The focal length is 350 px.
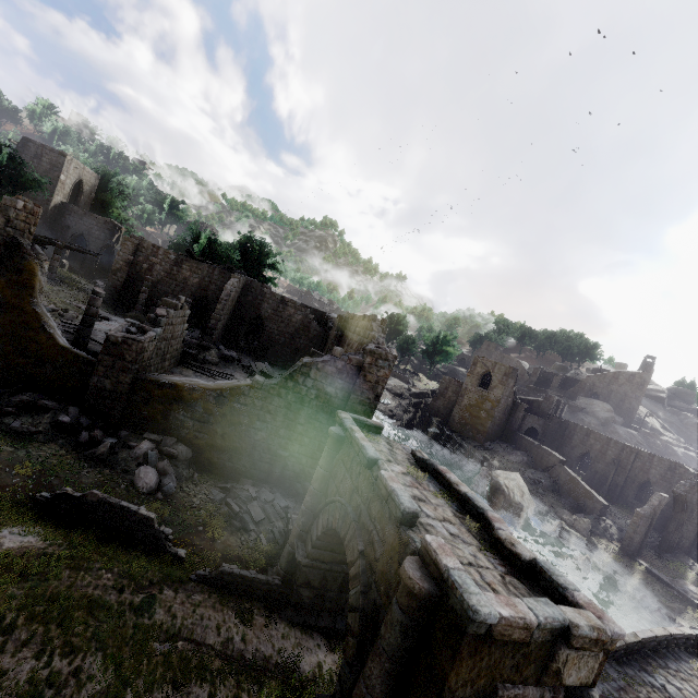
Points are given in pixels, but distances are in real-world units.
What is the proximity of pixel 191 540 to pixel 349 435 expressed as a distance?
20.1ft

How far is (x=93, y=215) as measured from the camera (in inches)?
1430

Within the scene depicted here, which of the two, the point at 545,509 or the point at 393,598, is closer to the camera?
the point at 393,598

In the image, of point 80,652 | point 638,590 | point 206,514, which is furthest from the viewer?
point 638,590

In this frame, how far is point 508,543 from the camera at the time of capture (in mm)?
6242

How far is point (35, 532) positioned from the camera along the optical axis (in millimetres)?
8227

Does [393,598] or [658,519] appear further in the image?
[658,519]

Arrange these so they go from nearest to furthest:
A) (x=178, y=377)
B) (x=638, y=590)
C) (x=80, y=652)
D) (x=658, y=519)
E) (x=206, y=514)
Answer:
(x=80, y=652)
(x=206, y=514)
(x=178, y=377)
(x=638, y=590)
(x=658, y=519)

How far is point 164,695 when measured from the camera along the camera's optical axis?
661 centimetres

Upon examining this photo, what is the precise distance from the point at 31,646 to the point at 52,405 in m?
8.65

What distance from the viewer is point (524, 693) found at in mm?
4410

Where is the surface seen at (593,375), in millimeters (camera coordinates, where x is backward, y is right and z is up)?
(-76688, 53801, -5871)

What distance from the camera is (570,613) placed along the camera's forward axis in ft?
15.4

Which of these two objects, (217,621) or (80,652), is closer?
(80,652)

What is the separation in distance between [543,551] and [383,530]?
2921cm

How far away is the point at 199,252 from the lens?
145ft

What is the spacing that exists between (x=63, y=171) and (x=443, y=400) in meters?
54.4

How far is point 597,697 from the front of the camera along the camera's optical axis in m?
4.77

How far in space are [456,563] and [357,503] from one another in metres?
3.34

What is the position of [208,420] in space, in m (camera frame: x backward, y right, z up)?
(-14.52, -5.83, -2.97)

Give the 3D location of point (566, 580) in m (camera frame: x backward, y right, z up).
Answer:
(-5.56, 3.47, -3.69)

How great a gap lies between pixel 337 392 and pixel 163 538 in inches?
314

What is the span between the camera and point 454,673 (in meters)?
4.16
